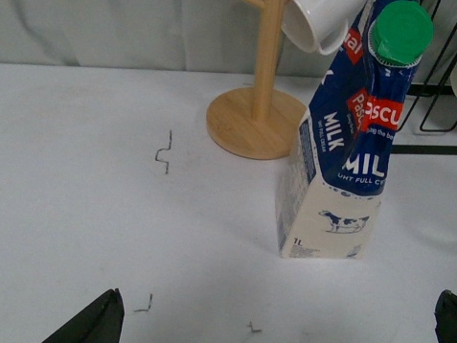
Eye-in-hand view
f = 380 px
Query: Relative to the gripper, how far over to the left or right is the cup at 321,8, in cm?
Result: Best guess: 6.7 cm to the right.
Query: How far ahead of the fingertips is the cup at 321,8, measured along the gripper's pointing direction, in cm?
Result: About 31.0 cm along the axis.
